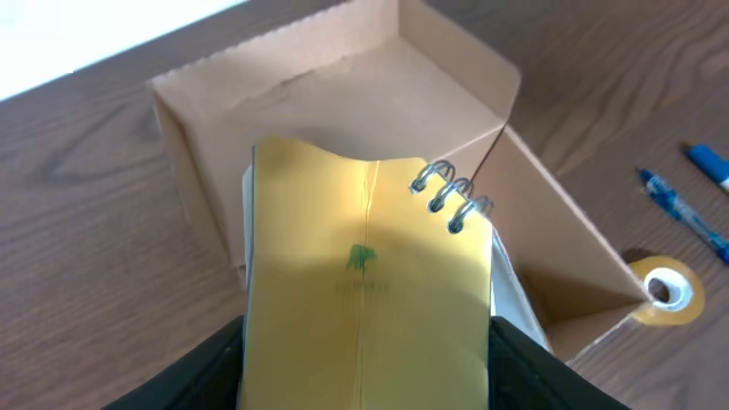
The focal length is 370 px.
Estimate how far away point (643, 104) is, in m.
0.37
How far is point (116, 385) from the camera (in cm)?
26.8
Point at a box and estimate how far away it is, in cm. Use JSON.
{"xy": [370, 80], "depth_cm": 28.4}
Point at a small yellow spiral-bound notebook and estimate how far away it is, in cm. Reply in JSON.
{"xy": [370, 255], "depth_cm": 8.6}
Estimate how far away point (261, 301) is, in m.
0.08
